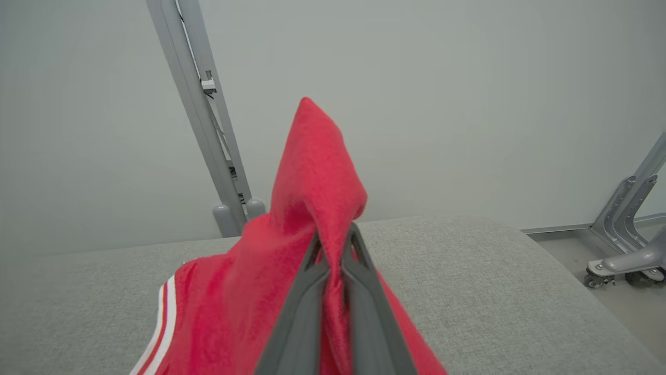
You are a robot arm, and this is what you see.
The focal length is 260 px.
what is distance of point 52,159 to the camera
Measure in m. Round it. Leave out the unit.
0.47
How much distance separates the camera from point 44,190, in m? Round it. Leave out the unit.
0.51
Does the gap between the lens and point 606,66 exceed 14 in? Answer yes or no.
Yes.
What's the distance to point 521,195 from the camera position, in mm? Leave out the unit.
638
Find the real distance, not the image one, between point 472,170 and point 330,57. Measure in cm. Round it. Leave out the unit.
40
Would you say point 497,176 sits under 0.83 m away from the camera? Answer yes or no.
Yes.
